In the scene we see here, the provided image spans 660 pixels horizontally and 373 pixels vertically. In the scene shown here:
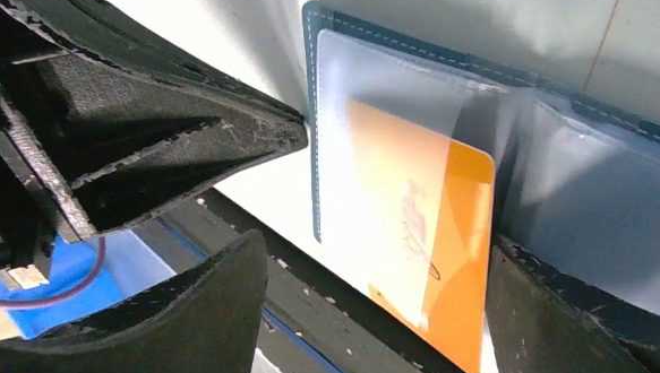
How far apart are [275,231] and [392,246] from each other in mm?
102

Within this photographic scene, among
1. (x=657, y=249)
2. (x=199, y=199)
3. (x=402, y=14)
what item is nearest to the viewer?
(x=657, y=249)

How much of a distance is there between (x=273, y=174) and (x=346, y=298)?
7.0 centimetres

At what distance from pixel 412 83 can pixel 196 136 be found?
0.252 ft

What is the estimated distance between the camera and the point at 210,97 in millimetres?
157

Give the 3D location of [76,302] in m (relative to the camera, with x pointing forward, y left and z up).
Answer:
(0.630, 0.312, -0.144)

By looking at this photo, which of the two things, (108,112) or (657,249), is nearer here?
(657,249)

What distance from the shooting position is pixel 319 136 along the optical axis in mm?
175

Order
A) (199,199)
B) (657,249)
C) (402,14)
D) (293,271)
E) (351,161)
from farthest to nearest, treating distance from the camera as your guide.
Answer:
(199,199)
(293,271)
(351,161)
(402,14)
(657,249)

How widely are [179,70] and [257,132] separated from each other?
3.5 centimetres

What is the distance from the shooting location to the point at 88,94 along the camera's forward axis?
146 millimetres

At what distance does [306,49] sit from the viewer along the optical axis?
0.534ft

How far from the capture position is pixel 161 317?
84mm

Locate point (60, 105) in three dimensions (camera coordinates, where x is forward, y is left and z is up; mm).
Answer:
(146, 77, 23)

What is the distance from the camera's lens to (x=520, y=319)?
0.10 metres

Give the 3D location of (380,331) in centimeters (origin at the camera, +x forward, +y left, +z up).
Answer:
(22.7, -2.4, -6.8)

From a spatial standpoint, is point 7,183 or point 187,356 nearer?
point 187,356

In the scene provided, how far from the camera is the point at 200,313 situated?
9.4cm

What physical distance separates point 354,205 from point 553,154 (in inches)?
2.96

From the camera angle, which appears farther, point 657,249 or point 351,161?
point 351,161

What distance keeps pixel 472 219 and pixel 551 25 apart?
0.05m

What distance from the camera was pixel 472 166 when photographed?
0.12m

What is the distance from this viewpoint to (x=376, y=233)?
171 millimetres
